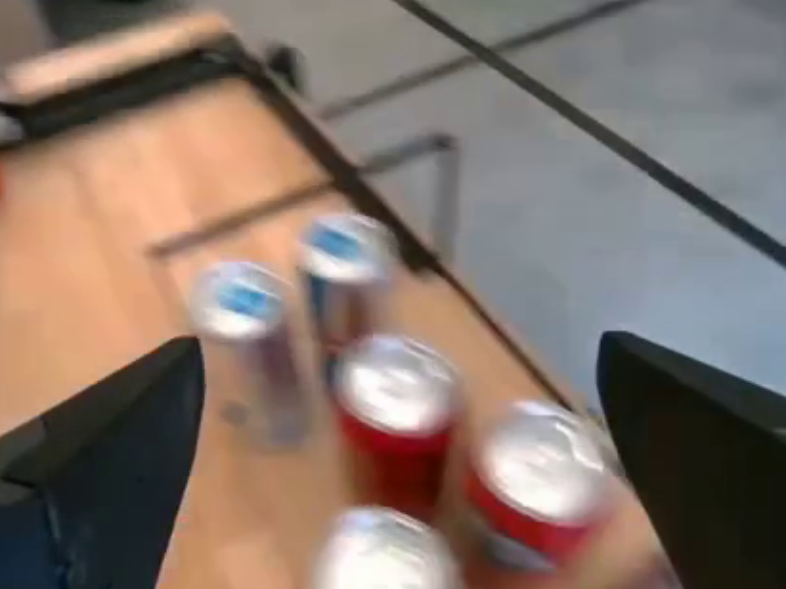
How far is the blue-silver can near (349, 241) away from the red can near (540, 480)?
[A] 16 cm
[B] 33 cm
[A] 16 cm
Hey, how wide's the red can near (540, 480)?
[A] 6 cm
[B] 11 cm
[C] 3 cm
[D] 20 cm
[A] 6 cm
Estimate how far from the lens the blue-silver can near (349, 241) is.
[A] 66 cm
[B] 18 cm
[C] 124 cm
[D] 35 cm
[D] 35 cm
